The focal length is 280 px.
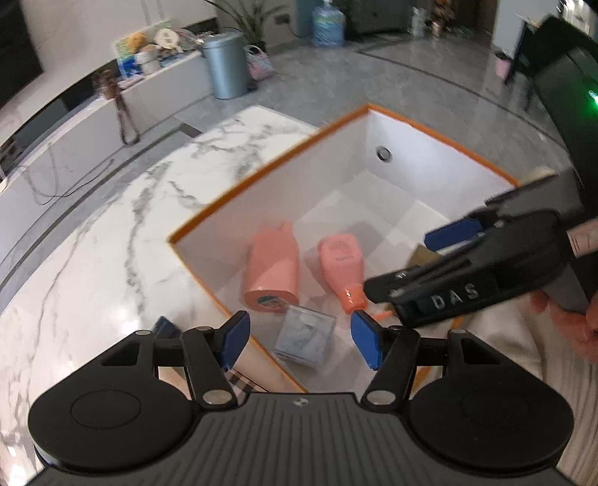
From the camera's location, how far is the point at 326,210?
0.352 metres

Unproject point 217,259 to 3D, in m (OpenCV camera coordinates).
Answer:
(-0.080, 0.010, 0.263)

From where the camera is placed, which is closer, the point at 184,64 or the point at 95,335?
the point at 95,335

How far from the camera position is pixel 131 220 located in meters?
0.381

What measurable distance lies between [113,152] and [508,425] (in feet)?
5.679

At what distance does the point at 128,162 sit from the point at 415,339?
1.505 m

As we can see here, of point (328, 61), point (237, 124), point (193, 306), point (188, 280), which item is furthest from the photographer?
point (328, 61)

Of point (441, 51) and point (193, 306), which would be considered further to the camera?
point (441, 51)

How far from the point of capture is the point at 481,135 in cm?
111.6

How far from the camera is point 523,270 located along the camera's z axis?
75mm

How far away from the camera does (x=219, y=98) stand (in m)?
1.445

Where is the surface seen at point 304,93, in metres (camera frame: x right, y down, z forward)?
(0.026, -0.873, 1.394)

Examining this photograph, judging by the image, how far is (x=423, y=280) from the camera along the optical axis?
0.119 metres

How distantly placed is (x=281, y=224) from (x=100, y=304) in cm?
26.8

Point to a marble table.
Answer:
[112,242]

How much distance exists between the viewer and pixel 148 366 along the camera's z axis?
0.215ft

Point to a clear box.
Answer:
(304,333)

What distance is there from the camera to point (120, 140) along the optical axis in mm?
1235

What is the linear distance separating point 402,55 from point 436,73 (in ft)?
1.408
